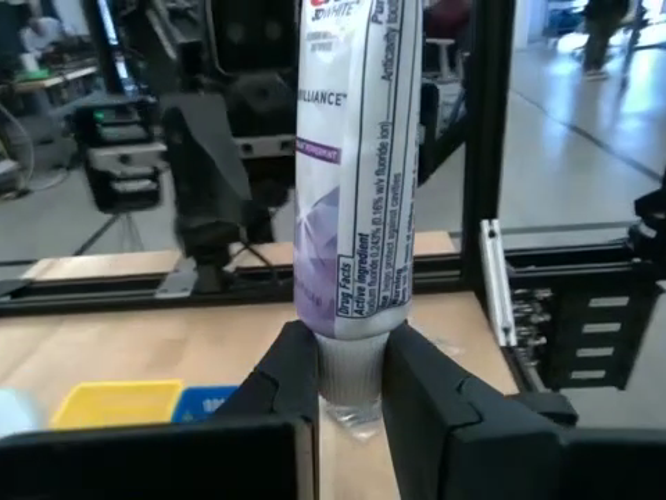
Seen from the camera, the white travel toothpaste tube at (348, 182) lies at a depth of 7.8cm.
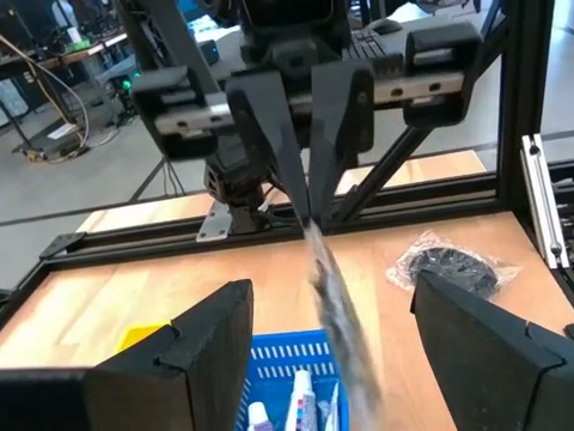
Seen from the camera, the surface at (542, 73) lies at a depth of 39.1cm.
